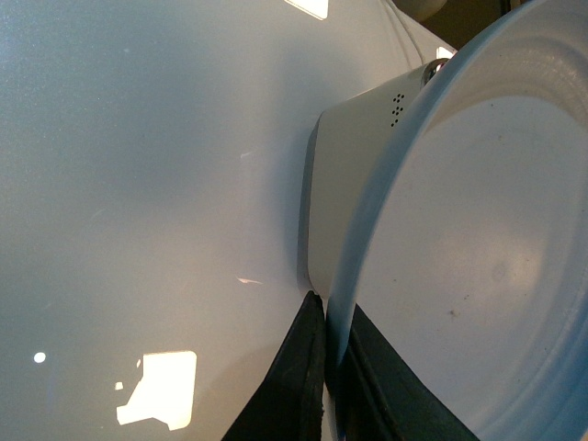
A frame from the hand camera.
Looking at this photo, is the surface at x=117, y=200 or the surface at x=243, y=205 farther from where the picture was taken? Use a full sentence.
Depth comparison of the surface at x=117, y=200 and the surface at x=243, y=205: the farther is the surface at x=243, y=205.

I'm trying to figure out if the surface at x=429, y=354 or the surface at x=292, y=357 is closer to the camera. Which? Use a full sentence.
The nearer to the camera, of the surface at x=429, y=354 and the surface at x=292, y=357, is the surface at x=292, y=357.

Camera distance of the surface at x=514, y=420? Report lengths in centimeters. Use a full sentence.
The surface at x=514, y=420 has a depth from the camera of 17.3 centimeters.

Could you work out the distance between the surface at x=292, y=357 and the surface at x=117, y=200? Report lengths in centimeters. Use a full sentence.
From the surface at x=292, y=357 to the surface at x=117, y=200 it is 31.6 centimeters.

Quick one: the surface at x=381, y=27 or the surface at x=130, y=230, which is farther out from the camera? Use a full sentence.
In this photo, of the surface at x=130, y=230 and the surface at x=381, y=27, the more distant one is the surface at x=381, y=27.

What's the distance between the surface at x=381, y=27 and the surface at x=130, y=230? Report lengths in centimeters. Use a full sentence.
Going straight from the surface at x=381, y=27 to the surface at x=130, y=230 covers 48.3 centimeters.

